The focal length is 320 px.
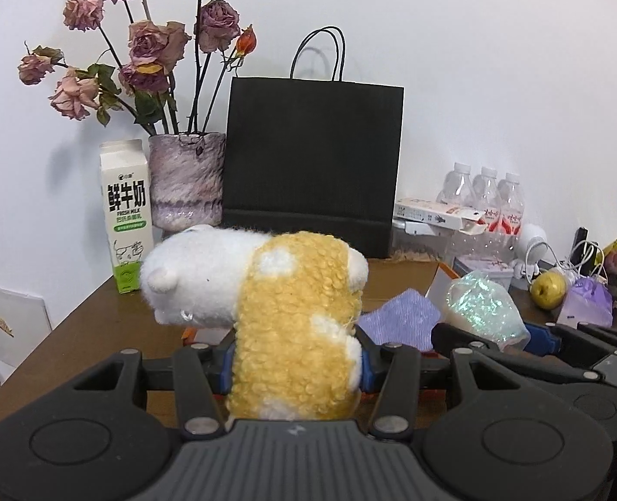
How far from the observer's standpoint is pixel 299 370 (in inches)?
3.94

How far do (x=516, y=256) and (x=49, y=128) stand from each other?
3.404ft

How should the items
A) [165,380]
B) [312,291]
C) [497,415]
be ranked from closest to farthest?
[497,415] → [165,380] → [312,291]

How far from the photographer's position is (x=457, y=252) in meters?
0.55

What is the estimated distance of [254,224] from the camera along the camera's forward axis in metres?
0.47

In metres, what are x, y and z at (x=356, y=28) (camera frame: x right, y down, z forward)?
(0.088, -0.390, 0.467)

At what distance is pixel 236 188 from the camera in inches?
17.91

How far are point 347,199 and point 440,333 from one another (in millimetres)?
309

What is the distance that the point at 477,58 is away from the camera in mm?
476

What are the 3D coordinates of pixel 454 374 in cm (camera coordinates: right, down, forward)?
(4.3, 3.7, 8.4)

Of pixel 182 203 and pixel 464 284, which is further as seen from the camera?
pixel 182 203

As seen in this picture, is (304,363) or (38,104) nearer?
(304,363)

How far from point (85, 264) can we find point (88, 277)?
1.28 inches

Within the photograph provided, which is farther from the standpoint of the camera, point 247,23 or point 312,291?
point 247,23

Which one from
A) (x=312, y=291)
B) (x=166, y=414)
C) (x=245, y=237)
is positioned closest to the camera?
(x=312, y=291)

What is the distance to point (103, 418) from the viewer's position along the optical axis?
0.05 meters

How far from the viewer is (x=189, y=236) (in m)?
0.15

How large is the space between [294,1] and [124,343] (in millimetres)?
600

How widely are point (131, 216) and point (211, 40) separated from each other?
27.0 cm

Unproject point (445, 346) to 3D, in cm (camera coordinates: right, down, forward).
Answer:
(7.8, 5.5, 16.7)

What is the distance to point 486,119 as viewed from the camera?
20.34 inches

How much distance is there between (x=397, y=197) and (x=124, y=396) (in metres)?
0.56

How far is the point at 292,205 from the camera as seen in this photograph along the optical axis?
1.518ft
